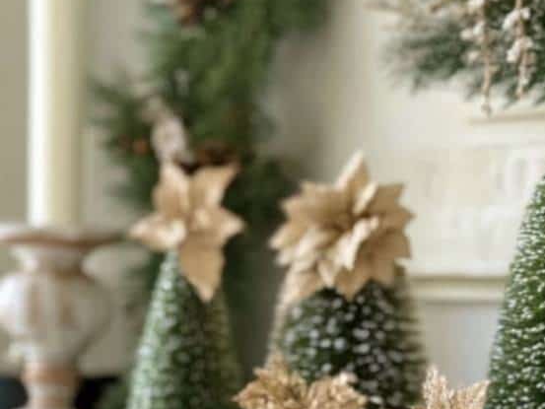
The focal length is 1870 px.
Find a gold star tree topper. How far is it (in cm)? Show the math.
Pixel: (341, 236)
Opposite edges: (280, 301), (402, 186)
Apparent size = sqrt((402 - 280)^2 + (301 - 186)^2) = 168 px
Real size ≈ 8.5 cm
Distance from the camera = focal length * real size / apparent size = 1870 * 8.5 / 168 = 94.6 cm
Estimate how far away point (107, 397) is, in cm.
116.5
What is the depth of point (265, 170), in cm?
113.0
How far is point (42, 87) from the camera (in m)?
1.10
